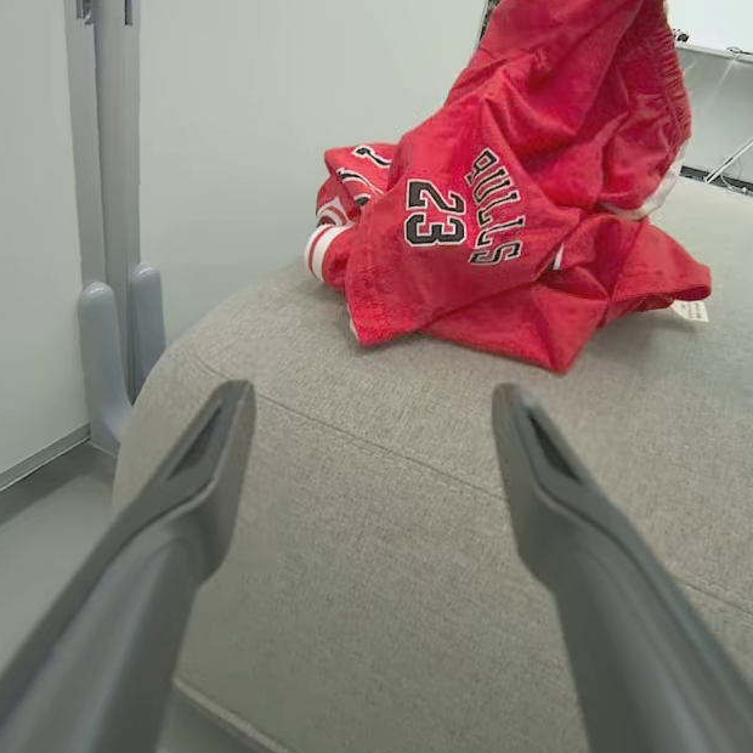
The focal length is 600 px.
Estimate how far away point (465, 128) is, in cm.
30.5
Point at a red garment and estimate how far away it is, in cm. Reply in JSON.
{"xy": [486, 244], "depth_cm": 28.1}
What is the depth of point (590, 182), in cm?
29.9
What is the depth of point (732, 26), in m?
3.108
